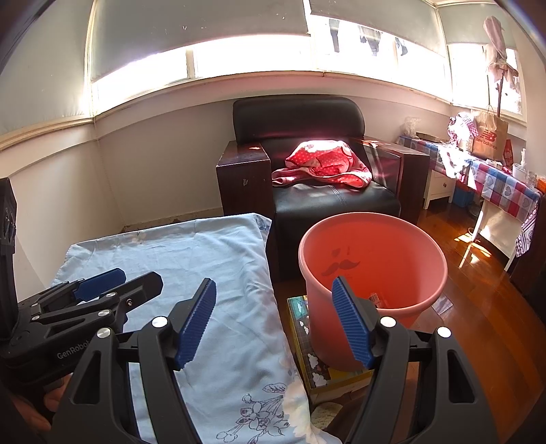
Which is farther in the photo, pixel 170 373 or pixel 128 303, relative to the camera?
pixel 128 303

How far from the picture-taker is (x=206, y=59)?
0.998 metres

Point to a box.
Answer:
(307, 342)

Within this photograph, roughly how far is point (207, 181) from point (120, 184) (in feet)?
2.228

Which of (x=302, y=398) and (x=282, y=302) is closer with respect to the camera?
(x=302, y=398)

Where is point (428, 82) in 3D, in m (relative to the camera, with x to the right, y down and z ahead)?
(1.441, -1.333, 1.211)

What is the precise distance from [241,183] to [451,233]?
142.8 centimetres

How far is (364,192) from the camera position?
2.753 feet

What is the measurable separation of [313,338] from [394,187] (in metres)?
0.751

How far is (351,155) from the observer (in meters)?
1.055

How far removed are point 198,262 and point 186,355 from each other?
0.972 ft

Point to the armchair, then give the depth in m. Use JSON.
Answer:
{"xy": [307, 164], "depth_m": 0.957}

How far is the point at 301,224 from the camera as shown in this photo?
0.768m

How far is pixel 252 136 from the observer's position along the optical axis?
1.093 m

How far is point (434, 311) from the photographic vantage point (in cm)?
64.3

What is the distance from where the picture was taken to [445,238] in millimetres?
1048

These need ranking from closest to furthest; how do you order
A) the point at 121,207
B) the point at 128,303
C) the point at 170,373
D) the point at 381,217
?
1. the point at 170,373
2. the point at 128,303
3. the point at 381,217
4. the point at 121,207

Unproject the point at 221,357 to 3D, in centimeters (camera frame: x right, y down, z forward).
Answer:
(-5.7, 14.4, 19.2)

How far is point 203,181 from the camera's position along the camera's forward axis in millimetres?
1370

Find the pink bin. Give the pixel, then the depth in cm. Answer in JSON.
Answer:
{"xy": [372, 273], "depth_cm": 39.0}
